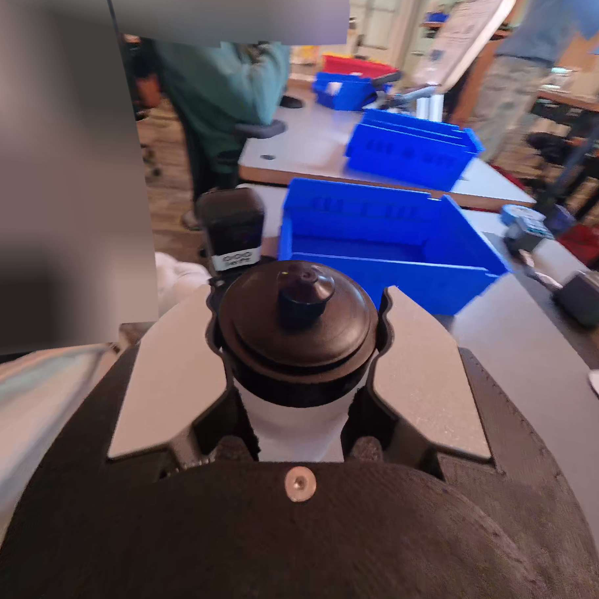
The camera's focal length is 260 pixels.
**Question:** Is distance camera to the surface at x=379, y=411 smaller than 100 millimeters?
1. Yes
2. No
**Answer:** 1. Yes

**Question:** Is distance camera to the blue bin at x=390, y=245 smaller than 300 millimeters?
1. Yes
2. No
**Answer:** 2. No

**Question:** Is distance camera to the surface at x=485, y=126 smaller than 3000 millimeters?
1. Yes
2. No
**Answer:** 1. Yes

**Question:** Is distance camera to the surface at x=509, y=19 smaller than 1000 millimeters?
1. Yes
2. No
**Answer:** 2. No

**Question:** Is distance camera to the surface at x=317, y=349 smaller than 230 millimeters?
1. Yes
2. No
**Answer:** 1. Yes

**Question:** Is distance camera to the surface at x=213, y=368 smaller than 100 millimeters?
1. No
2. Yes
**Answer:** 2. Yes

